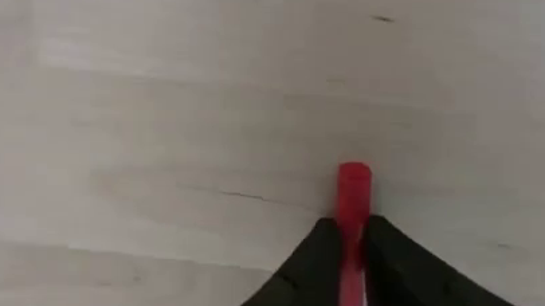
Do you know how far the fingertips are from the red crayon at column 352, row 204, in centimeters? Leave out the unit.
1.1
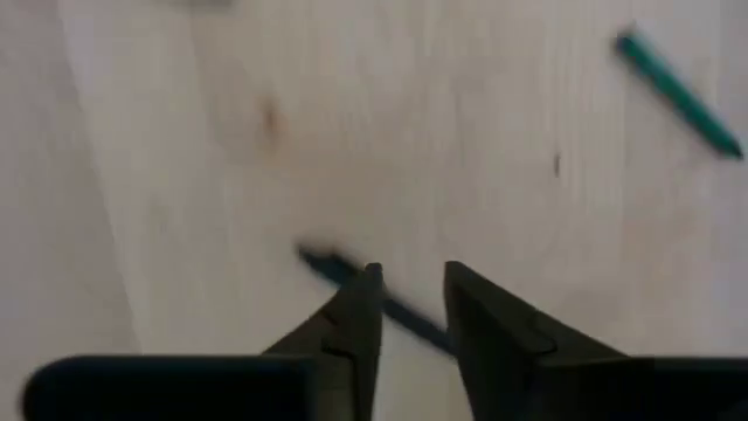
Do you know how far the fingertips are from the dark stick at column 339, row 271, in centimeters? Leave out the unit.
6.8
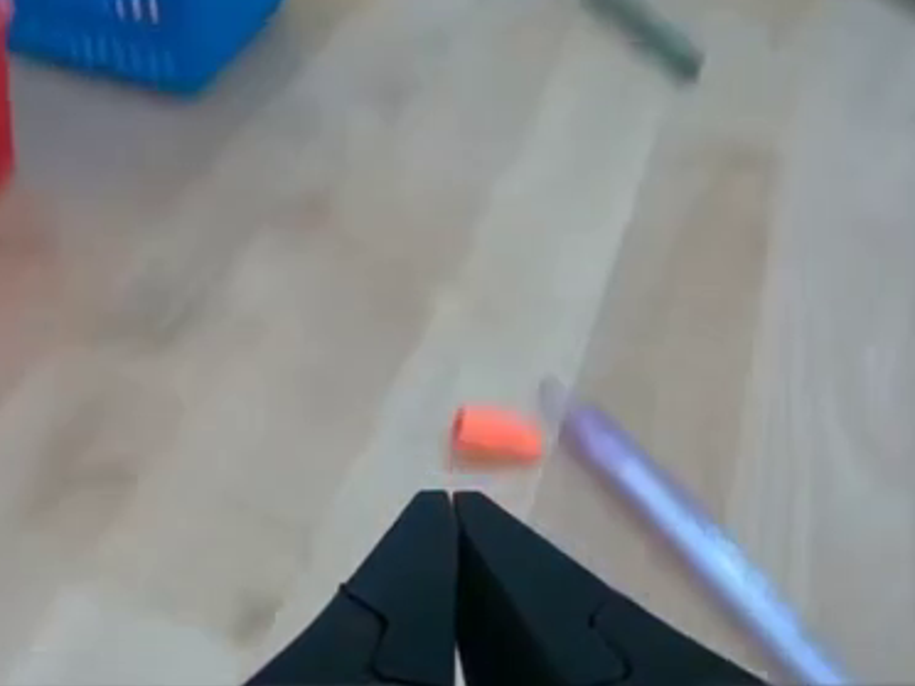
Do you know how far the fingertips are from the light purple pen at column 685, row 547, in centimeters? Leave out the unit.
11.2
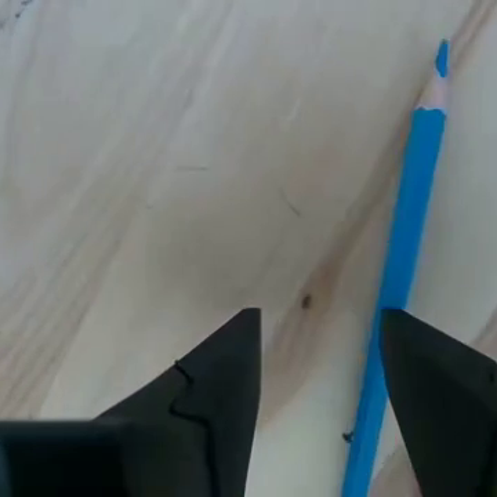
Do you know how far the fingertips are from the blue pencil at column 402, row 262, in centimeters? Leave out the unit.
2.6
